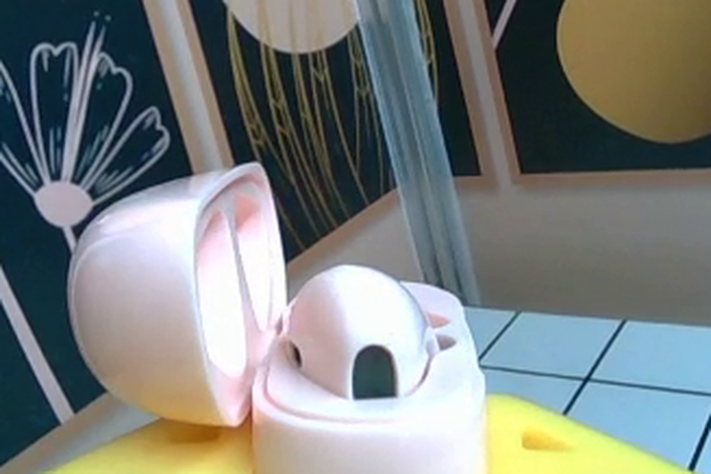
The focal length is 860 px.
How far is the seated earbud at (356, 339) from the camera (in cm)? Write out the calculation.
Actual span ≈ 1.1 cm
Edges: (331, 392), (388, 277)
Span in the image = √((388 - 331)² + (392 - 277)²) = 128 px
Distance = focal length × actual span / span in the image = 860 × 1.1 / 128 = 7.4 cm
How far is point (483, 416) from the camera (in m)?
0.07
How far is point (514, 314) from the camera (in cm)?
79.5
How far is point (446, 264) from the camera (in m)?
0.90
